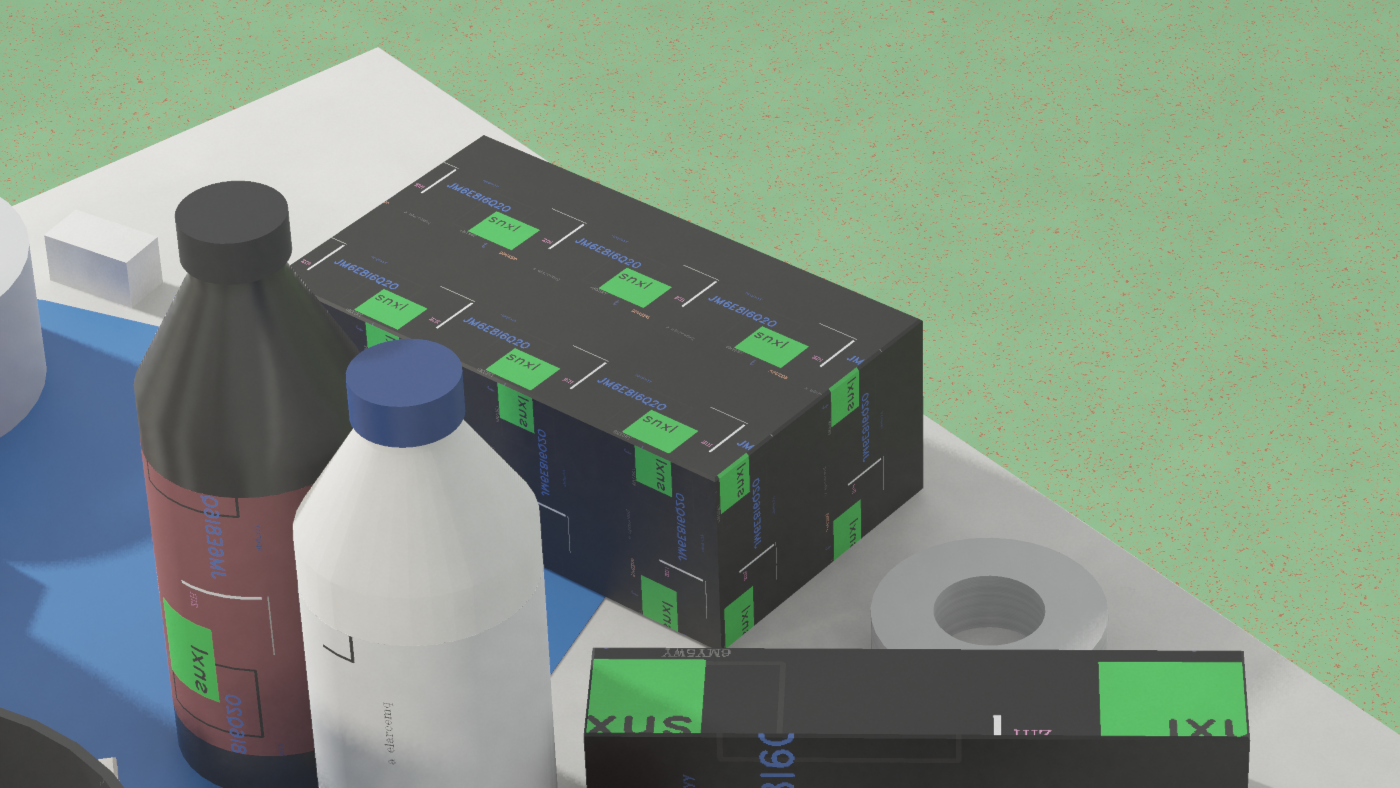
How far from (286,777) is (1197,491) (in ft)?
5.380

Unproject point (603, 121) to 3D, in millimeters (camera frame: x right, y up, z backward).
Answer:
(-66, 187, -3272)

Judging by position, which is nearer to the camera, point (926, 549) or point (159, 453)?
point (159, 453)

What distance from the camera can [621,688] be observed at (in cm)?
129.4

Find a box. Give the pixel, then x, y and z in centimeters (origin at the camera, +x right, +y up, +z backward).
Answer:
[644, 381], at (-1.6, 0.4, -137.7)

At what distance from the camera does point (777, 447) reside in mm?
1359

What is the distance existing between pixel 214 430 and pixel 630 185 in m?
1.955

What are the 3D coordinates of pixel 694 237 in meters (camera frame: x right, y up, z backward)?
(-0.002, 0.047, -1.437)

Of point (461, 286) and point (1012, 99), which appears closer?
point (461, 286)

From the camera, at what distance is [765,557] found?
137.5cm

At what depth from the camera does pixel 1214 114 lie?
3.254 metres

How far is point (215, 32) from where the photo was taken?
11.097ft

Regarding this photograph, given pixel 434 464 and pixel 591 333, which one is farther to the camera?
pixel 591 333

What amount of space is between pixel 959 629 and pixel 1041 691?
95 mm

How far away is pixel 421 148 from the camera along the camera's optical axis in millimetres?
1599

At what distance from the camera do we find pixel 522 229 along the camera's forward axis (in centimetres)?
144.3

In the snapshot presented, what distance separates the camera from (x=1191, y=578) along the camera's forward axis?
2842 mm

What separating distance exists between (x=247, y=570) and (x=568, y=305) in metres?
0.169
